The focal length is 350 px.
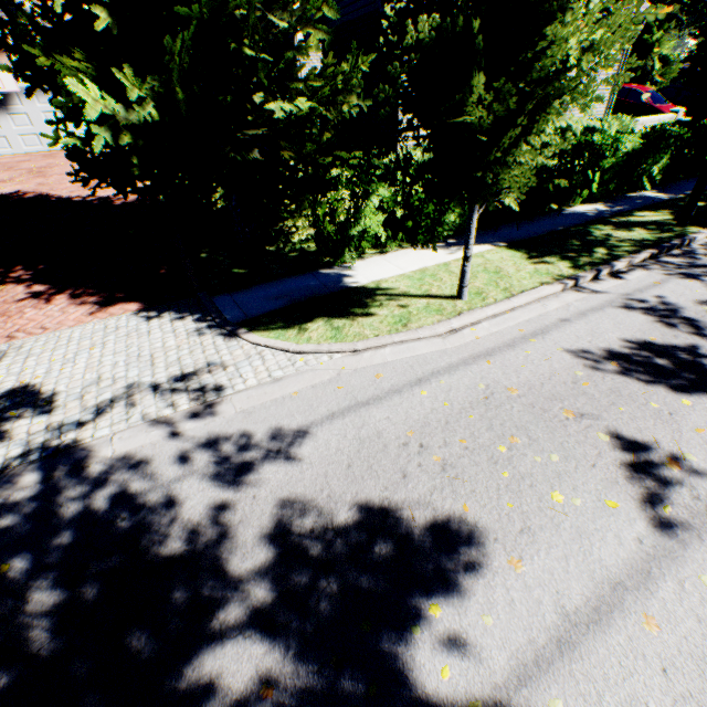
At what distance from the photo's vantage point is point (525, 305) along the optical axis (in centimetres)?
618

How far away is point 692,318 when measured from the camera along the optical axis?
5551 mm

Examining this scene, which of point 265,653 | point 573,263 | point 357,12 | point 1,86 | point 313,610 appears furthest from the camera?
point 1,86

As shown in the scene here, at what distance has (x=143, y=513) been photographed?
331 cm

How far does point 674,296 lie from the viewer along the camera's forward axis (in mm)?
6145

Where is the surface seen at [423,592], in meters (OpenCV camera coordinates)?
(0.53, 1.81, 2.68)

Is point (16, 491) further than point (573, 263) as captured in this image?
No

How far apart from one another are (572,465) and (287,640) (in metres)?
2.98

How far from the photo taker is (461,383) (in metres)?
4.56

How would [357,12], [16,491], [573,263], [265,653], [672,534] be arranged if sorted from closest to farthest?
1. [265,653]
2. [672,534]
3. [16,491]
4. [573,263]
5. [357,12]

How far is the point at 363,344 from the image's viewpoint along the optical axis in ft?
17.2

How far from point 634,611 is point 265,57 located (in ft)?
27.3

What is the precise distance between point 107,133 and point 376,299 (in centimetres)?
465

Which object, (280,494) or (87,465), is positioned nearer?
(280,494)

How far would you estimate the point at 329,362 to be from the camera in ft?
16.6

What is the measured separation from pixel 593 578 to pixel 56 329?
8.22 meters

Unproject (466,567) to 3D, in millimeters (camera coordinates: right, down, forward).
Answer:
(898, 1695, 2803)

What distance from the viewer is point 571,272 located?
6887 mm

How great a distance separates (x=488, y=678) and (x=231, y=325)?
17.4 feet

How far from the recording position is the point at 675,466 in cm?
345

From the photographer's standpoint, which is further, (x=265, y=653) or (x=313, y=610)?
(x=313, y=610)

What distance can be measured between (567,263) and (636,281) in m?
1.22

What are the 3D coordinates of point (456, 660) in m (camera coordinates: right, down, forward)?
(0.69, 2.04, 2.35)
